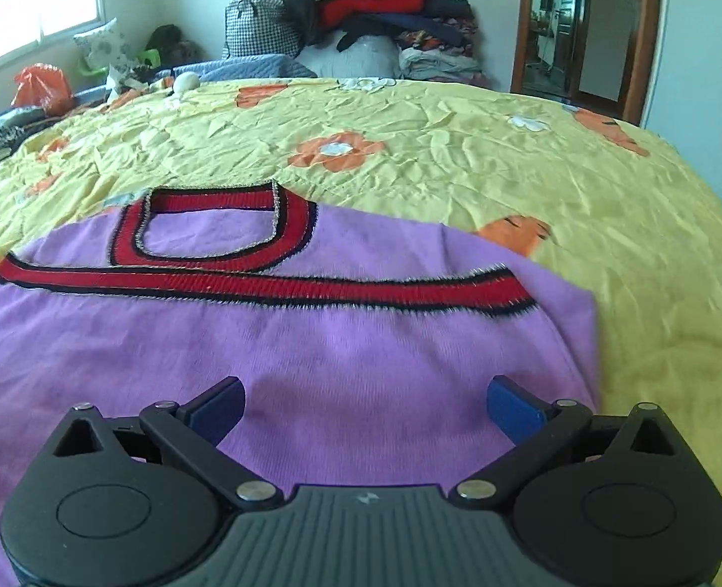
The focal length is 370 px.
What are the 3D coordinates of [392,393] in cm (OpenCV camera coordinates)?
(1.3, 4.2, 15.4)

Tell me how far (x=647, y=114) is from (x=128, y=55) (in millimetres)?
2876

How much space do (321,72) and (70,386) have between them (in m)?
1.914

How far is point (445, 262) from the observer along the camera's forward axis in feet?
0.733

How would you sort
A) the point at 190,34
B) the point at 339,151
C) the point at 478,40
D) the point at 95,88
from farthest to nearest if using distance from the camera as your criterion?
the point at 190,34, the point at 478,40, the point at 95,88, the point at 339,151

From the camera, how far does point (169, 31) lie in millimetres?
2067

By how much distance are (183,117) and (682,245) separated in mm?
667

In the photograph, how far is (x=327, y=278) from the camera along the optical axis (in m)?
0.209

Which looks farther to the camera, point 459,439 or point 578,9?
point 578,9

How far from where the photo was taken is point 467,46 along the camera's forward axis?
163.9cm

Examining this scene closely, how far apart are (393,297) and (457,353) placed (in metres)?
0.045

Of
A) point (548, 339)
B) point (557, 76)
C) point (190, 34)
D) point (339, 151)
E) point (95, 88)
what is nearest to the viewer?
point (548, 339)

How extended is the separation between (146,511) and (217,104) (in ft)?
2.098

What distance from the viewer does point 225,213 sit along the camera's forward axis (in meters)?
0.276

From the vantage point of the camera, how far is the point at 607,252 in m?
0.232

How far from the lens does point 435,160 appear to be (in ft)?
1.122

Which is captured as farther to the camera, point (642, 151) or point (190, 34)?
point (190, 34)

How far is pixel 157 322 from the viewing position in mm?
184

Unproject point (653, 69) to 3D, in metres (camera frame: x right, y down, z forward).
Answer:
(0.990, -0.765, 0.805)

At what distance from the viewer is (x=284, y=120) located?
45.0 cm

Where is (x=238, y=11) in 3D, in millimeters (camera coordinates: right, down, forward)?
(-630, -1423, 1428)

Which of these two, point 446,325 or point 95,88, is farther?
point 95,88

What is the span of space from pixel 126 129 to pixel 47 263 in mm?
352
